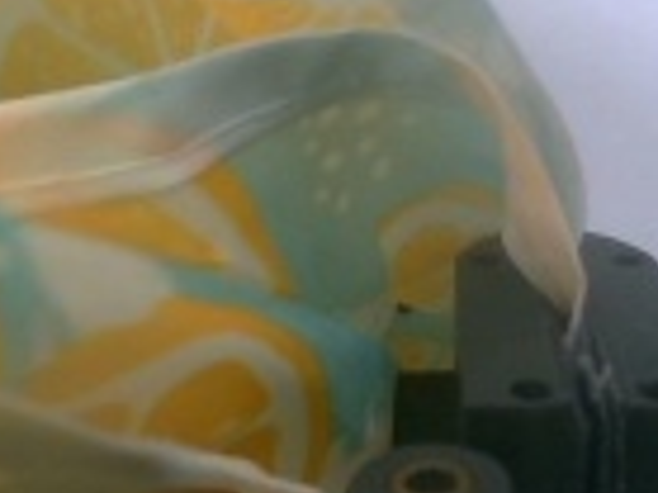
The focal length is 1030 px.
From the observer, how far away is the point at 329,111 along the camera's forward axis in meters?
0.15

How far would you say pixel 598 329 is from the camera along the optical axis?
0.295ft

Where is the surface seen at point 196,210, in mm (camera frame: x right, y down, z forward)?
(-19, -5, 157)

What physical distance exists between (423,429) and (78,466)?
5.9 cm

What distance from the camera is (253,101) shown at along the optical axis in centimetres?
15.7

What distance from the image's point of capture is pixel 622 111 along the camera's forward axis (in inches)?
8.34

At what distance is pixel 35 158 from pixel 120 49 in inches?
1.25

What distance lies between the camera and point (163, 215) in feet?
0.52

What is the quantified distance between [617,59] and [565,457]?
0.16m

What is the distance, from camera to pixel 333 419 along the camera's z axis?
0.13 metres

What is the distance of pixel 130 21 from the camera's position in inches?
7.20

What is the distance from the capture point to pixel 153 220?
157 mm

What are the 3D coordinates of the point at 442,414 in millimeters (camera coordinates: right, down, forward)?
(10, 15, 89)

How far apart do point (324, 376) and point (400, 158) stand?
0.118 ft

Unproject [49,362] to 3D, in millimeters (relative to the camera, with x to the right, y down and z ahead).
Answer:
(-35, 15, 137)

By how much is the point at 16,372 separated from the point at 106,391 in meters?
0.01

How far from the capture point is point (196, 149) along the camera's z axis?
158mm
